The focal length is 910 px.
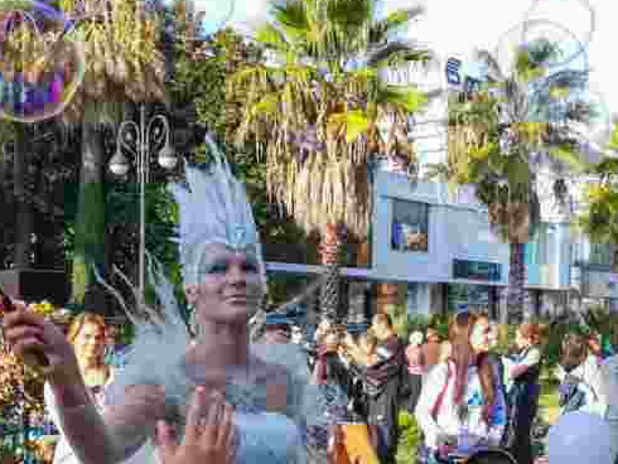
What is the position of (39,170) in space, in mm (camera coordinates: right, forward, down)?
(-7561, 25794, -1697)

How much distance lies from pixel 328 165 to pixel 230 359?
1676cm

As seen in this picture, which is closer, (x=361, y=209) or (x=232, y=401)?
(x=232, y=401)

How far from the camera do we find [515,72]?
22532 millimetres

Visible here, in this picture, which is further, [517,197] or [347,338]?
[517,197]

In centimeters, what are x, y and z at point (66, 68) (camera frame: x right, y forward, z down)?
(-172, 657, -115)

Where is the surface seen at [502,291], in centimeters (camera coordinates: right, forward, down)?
(878, 4170, 275)

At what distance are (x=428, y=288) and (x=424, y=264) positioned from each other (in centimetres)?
179

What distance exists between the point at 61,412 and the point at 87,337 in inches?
151

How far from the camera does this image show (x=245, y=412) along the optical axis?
2584 mm

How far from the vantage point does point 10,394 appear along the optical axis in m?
7.18

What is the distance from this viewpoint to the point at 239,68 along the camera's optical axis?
21514 millimetres

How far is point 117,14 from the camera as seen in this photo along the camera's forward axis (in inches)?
789

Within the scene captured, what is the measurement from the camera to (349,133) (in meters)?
19.0

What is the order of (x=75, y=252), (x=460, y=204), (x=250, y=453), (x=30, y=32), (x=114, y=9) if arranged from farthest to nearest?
(x=460, y=204) → (x=75, y=252) → (x=114, y=9) → (x=30, y=32) → (x=250, y=453)

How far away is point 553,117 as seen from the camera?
23277 millimetres

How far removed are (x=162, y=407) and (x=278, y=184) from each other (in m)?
17.4

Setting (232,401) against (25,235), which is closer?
(232,401)

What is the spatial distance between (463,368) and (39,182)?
71.6 feet

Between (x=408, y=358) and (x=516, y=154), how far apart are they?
1267cm

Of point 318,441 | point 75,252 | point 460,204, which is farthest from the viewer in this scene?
point 460,204

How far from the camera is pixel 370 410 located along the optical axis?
9.90 meters

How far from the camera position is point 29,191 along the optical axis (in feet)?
84.1
